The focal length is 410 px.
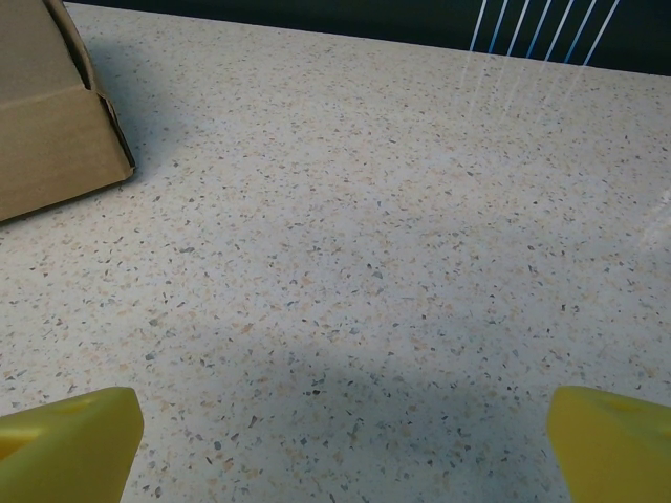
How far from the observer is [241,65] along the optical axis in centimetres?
34.7

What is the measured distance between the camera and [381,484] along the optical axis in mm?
152

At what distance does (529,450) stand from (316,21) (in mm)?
414

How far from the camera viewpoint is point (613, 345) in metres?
0.19

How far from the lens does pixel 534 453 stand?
0.528 ft

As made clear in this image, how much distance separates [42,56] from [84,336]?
0.525 feet

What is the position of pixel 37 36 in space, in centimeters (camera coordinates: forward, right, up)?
(23.9, -17.6, 12.9)

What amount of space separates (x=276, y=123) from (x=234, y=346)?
6.92 inches

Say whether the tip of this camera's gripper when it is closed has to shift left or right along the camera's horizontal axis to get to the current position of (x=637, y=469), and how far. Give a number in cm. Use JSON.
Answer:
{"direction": "right", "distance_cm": 4.8}

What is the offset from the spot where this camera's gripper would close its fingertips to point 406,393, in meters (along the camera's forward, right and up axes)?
(0.081, 0.028, -0.024)

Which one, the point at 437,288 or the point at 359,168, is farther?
the point at 359,168

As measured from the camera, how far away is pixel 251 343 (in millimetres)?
186

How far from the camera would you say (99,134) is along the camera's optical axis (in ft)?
0.72

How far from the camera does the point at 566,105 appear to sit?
330 millimetres

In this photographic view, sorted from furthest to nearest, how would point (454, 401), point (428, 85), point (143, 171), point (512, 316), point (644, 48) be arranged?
1. point (644, 48)
2. point (428, 85)
3. point (143, 171)
4. point (512, 316)
5. point (454, 401)

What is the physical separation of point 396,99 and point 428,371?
0.23 m

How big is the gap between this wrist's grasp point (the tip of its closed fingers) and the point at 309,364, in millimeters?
90

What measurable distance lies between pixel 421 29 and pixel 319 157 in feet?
0.73

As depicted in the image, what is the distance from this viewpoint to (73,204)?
23.5 centimetres

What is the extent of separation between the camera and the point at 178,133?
0.928 ft

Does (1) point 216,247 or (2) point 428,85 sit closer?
(1) point 216,247

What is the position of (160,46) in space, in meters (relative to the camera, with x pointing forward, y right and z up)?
(0.362, -0.157, 0.186)

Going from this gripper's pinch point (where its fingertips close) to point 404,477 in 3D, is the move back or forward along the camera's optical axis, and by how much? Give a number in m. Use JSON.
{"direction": "forward", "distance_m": 0.061}

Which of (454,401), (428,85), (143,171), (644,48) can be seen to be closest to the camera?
(454,401)

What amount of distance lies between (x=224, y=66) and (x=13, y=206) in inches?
7.90

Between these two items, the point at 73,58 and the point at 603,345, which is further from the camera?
the point at 73,58

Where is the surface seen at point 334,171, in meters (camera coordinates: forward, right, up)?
(0.264, -0.001, 0.054)
